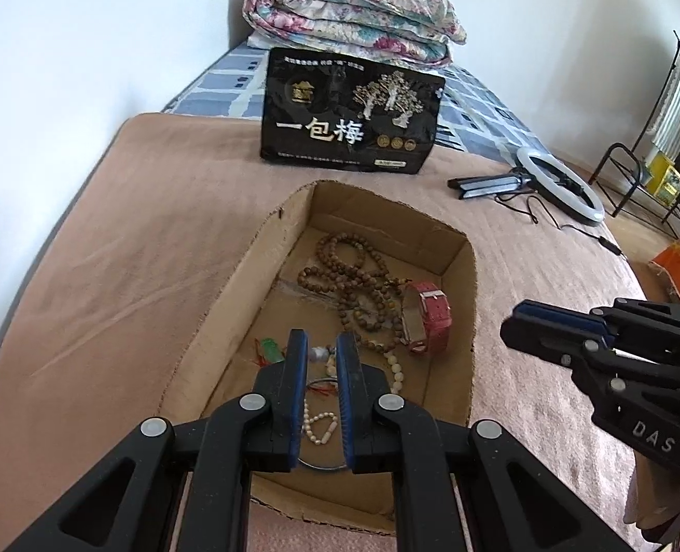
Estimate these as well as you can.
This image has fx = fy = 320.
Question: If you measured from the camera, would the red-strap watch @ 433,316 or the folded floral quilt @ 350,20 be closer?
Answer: red-strap watch

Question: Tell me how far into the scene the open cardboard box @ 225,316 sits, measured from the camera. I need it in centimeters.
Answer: 20.8

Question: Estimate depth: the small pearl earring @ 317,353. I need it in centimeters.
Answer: 24.8

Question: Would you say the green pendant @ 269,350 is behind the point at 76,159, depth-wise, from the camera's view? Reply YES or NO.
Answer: NO

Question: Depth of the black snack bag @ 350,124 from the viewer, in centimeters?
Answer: 37.3

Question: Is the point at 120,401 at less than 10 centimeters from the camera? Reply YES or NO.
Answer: NO

